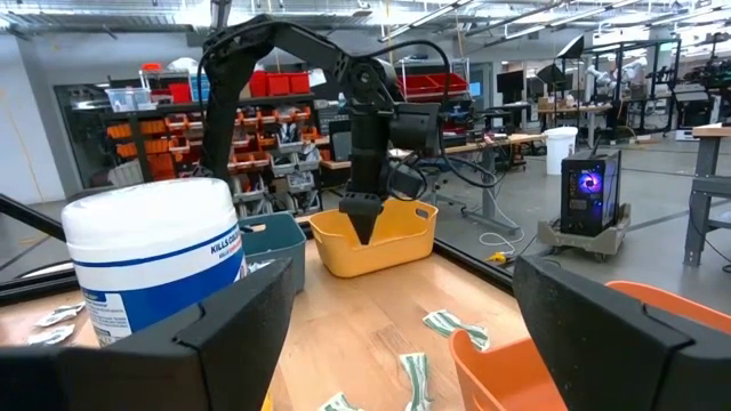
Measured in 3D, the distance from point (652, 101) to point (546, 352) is 19 ft.
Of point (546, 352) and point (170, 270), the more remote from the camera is point (170, 270).
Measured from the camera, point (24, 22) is 13 ft away.
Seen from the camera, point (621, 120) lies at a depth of 16 ft.
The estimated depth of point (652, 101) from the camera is 15 ft.
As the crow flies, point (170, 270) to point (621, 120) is 19 ft.
